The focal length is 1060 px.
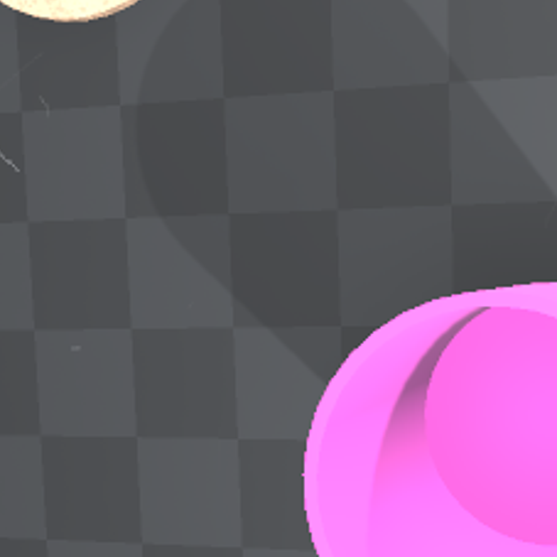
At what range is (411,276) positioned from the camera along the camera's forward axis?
0.33 metres

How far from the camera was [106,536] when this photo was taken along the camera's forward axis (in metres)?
0.36

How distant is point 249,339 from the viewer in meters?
0.34

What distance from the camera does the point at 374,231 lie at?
1.078ft

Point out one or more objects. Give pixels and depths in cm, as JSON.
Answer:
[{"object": "mug", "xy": [528, 489], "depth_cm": 30.8}]

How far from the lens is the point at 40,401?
372 millimetres
